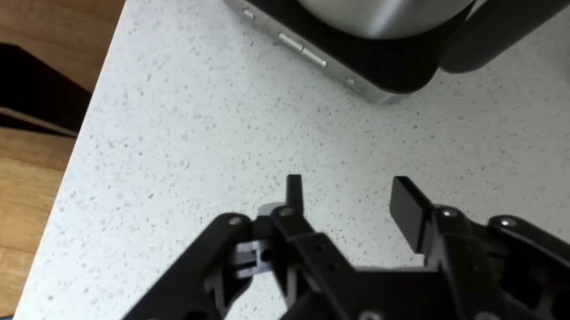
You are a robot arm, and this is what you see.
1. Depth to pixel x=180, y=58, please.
That's 24.4 cm.
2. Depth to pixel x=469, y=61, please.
That's 15.4 cm.
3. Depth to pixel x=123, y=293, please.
That's 22.6 cm.
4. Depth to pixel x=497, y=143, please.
That's 27.3 cm.
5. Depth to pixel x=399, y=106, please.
That's 26.4 cm.
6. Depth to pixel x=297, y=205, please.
That's 13.3 cm.
